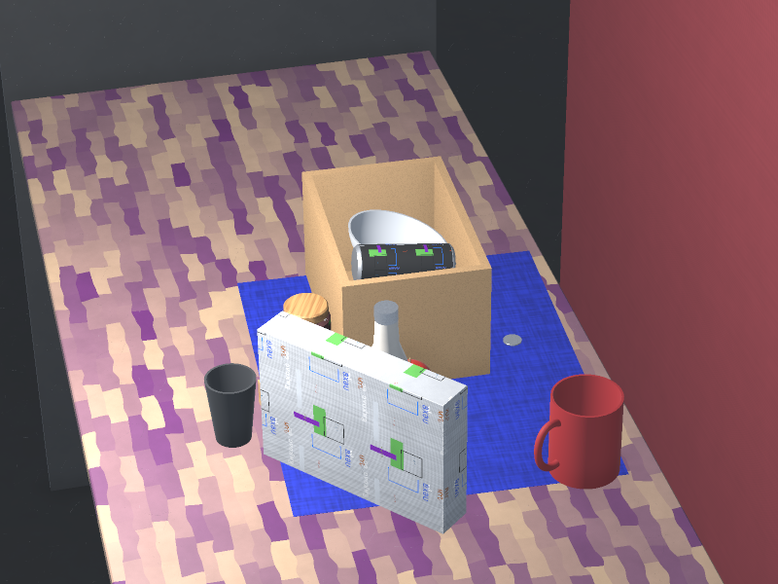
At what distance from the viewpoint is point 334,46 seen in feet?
12.506

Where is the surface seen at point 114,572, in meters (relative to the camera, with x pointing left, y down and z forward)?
(0.331, 0.338, 2.739)

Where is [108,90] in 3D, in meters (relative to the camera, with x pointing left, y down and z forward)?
(0.464, -0.334, 3.755)

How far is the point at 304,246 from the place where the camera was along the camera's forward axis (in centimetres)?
325.7

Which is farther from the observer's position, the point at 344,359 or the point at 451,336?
the point at 451,336

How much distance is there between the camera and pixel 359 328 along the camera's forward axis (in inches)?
117.61

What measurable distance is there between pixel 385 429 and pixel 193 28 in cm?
118.2

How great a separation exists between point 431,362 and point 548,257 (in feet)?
5.916

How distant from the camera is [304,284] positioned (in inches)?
128.36

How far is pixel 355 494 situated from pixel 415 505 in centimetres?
9.6

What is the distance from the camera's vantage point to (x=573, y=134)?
13.095 feet

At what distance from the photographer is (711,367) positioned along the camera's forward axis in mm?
3434

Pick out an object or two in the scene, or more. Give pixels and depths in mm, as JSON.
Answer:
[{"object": "cup", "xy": [231, 403], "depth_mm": 2893}, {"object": "box", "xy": [364, 420], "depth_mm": 2781}]

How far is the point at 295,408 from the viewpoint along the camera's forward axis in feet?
9.345

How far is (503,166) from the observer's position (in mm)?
5132

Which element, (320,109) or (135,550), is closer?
(135,550)

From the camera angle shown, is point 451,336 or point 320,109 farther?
point 320,109

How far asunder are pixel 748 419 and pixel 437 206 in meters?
0.553
